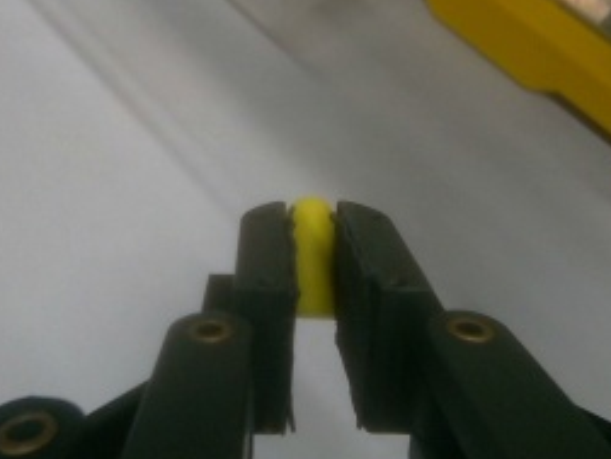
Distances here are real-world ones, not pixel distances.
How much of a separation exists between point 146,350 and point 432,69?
143 millimetres

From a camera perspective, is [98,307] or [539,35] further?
[539,35]

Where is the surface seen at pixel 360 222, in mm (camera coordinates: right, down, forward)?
(10, -1, 95)

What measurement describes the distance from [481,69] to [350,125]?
59mm

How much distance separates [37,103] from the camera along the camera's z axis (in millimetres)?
172

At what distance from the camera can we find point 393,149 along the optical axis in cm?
18.5

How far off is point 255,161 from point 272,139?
11 millimetres

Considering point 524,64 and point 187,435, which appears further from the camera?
point 524,64

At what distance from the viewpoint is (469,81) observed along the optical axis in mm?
200

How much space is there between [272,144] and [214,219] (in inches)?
1.34

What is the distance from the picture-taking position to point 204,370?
0.061 metres

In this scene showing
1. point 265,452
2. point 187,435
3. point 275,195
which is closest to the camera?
point 187,435

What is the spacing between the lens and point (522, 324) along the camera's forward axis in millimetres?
166

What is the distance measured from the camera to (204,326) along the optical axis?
2.72 inches

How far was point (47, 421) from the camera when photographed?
5.6 centimetres

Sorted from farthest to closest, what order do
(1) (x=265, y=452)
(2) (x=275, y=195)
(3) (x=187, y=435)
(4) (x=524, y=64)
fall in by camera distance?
(4) (x=524, y=64), (2) (x=275, y=195), (1) (x=265, y=452), (3) (x=187, y=435)

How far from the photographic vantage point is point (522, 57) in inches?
7.49

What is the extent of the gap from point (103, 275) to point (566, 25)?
0.565ft

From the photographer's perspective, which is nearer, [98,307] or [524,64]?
[98,307]

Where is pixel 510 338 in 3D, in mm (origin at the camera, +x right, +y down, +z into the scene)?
(26, 14, 70)

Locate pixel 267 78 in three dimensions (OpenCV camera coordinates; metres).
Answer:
(-0.014, -0.055, 0.189)

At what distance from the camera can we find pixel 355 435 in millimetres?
147
